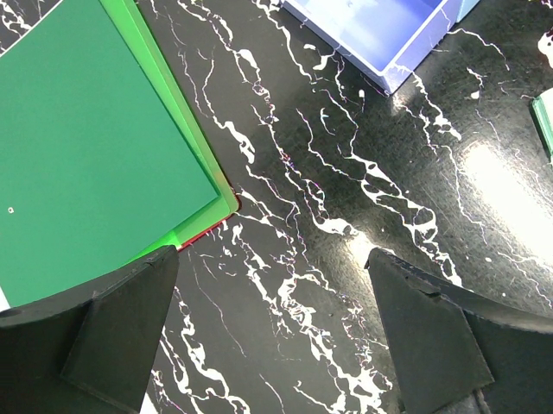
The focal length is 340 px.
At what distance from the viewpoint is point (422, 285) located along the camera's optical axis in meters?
0.099

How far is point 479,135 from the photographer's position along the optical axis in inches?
10.55

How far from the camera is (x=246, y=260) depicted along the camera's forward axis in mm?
353

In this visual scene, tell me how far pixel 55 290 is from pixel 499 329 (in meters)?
0.438

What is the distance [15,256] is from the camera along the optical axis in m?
0.390

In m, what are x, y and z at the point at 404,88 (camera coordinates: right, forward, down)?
(0.109, 0.287, -0.105)

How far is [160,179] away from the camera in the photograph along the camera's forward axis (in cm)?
36.5

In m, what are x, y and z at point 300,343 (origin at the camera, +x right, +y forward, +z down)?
(0.023, 0.336, 0.134)

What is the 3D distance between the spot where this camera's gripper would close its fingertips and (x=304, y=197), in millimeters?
181

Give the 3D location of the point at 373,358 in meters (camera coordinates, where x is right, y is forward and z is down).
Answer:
(0.089, 0.310, 0.138)

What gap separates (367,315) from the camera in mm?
310

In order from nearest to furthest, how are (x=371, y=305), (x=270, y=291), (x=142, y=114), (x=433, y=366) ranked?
(x=433, y=366)
(x=371, y=305)
(x=270, y=291)
(x=142, y=114)

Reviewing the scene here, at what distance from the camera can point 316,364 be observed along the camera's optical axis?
0.331 metres

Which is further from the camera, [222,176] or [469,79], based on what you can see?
[222,176]

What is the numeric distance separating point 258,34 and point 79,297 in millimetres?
318

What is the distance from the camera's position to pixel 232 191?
1.152 ft

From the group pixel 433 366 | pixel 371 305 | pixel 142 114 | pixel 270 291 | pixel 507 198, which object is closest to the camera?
pixel 433 366

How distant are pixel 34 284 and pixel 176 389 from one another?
20.5cm

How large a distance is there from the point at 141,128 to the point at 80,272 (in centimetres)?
17.6

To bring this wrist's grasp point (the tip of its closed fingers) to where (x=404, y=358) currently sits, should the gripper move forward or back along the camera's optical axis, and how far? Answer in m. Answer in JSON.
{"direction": "back", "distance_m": 0.040}

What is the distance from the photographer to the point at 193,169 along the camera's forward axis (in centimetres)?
35.7

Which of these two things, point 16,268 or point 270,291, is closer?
point 270,291

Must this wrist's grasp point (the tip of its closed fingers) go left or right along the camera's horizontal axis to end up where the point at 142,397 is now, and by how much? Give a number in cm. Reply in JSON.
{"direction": "left", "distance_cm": 4.4}

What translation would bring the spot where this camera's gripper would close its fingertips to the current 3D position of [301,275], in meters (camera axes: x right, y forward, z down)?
(0.025, 0.182, 0.045)

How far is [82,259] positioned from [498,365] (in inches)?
16.10

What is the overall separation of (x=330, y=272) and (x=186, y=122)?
8.66 inches

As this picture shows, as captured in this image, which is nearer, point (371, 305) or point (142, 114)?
point (371, 305)
